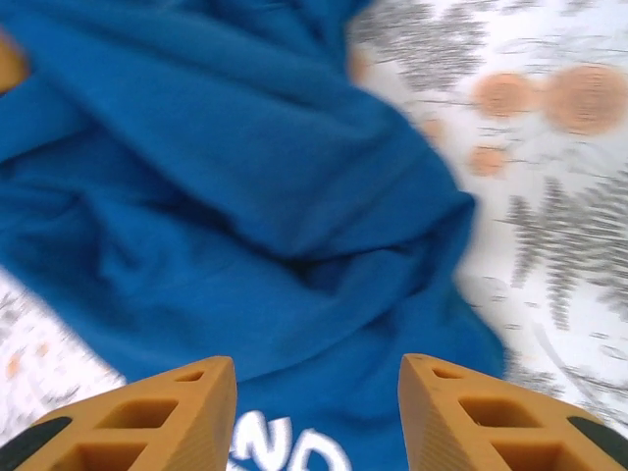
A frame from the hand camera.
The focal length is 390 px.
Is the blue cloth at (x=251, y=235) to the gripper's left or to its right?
Pretty sure it's left.
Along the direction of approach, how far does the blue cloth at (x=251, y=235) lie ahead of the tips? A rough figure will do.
0.10 m more.
